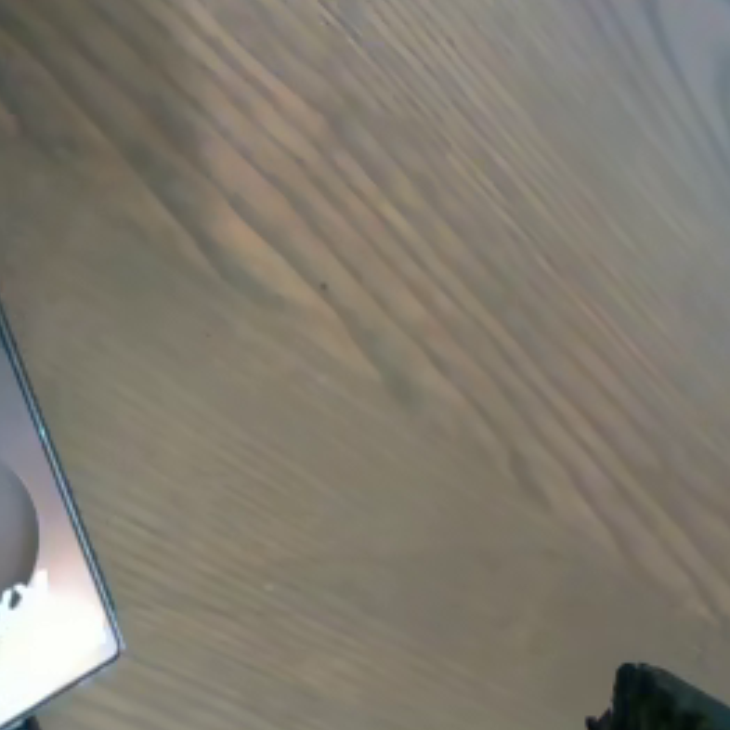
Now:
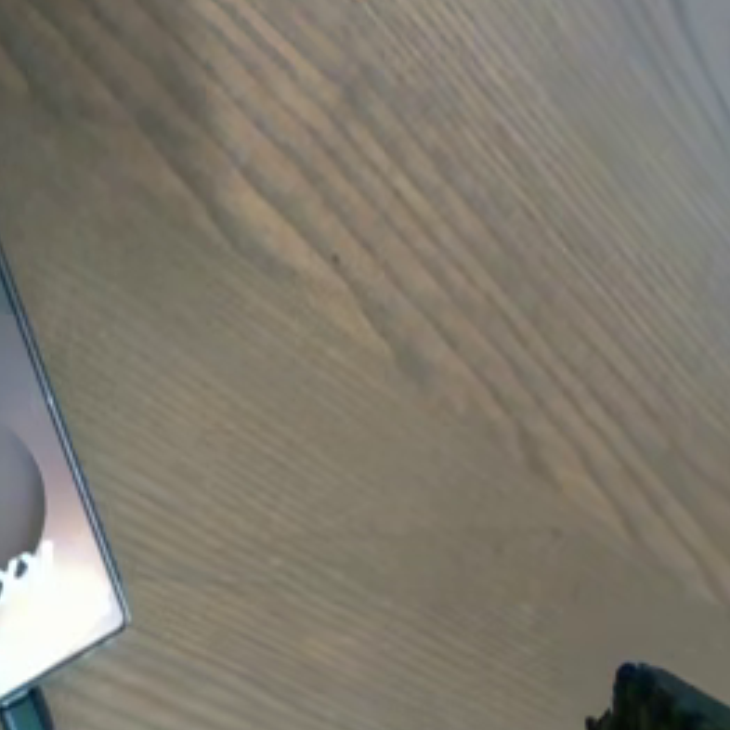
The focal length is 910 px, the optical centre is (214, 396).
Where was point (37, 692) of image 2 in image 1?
[32, 722]
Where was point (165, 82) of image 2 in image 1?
[152, 116]
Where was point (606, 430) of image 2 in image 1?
[596, 450]
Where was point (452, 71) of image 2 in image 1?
[436, 99]
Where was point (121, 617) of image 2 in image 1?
[115, 646]
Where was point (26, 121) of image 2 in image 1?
[15, 158]
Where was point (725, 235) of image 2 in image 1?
[711, 254]
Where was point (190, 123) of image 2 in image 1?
[178, 157]
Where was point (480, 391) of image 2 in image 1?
[470, 414]
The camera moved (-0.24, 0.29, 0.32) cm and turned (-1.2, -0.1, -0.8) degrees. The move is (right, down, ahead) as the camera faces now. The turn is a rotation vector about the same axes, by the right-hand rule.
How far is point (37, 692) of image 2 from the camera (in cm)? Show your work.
In image 1: (32, 722)
Lens distortion: small
Without the rotation = (32, 722) rotated by (1.2, 0.1, 0.8) degrees = (31, 698)
Parallax in x = 31 − 37 = -6 px, too small to triangulate
Depth by eye ≈ 26.4 cm
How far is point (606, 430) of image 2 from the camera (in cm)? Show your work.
In image 1: (596, 450)
Lens distortion: small
Without the rotation = (596, 450) rotated by (1.2, 0.1, 0.8) degrees = (597, 436)
Parallax in x = 597 − 606 = -9 px, too small to triangulate
Depth by eye ≈ 41.4 cm
